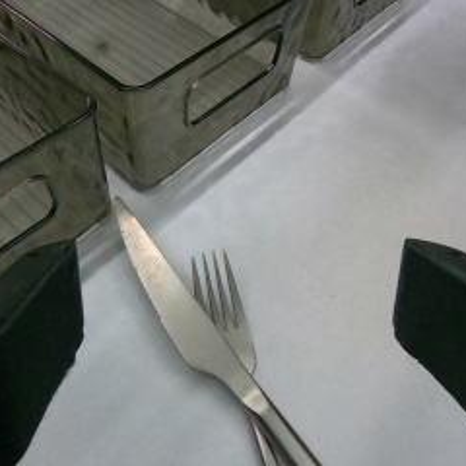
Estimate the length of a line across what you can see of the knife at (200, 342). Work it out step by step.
Real size ≈ 2.1 cm
Opposite edges: (182, 356), (218, 330)
Size in pixels = √((218 − 182)² + (356 − 330)²) = 44 px
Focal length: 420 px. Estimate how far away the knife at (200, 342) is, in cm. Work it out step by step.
Depth = focal length × real size ÷ size in pixels = 420 × 2.1 ÷ 44 = 20.0 cm
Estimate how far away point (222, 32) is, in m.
0.332
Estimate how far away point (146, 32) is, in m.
0.337
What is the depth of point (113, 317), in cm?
21.2
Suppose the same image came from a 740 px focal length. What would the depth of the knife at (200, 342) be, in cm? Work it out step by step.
Depth = focal length × real size ÷ size in pixels = 740 × 2.1 ÷ 44 = 35.3 cm
